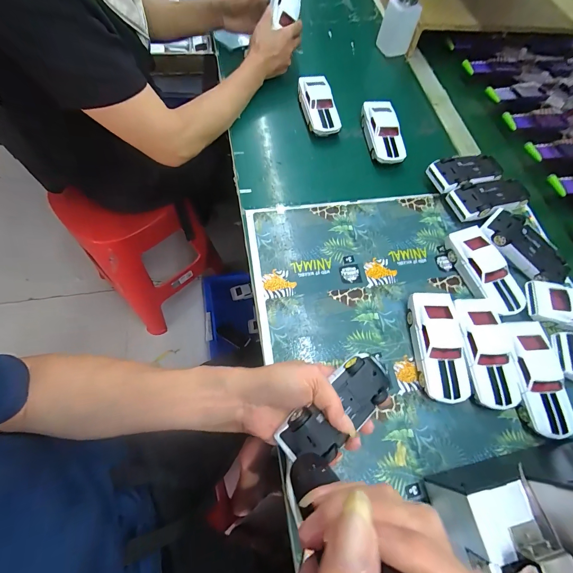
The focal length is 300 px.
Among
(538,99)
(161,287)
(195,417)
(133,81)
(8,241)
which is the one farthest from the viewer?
(8,241)

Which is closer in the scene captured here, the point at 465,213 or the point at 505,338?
the point at 505,338

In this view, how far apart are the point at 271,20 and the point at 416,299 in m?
0.538

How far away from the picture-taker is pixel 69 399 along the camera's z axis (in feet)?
0.989

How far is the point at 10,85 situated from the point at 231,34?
1.327 feet

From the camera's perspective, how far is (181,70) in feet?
2.664

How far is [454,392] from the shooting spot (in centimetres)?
34.3

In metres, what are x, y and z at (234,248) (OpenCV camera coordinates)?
(-0.208, -0.155, 1.212)

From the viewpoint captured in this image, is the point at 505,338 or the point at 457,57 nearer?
the point at 505,338

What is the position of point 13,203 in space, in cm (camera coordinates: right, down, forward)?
(-118.2, -35.9, 130.1)

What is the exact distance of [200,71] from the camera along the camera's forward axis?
820 millimetres

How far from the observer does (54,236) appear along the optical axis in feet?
4.127

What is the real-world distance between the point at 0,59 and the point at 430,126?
674 millimetres

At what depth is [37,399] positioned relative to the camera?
0.984 feet

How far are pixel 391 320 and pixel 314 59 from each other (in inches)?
23.16

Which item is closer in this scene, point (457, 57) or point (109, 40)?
point (109, 40)

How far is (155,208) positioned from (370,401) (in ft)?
2.219

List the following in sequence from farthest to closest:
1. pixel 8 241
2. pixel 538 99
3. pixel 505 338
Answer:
pixel 8 241, pixel 538 99, pixel 505 338

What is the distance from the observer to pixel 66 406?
297 mm

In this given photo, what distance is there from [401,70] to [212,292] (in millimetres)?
878

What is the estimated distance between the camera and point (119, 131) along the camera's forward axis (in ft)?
1.395

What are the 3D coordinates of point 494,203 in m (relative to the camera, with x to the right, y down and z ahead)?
(0.304, -0.121, 0.440)

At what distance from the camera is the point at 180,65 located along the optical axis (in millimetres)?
805
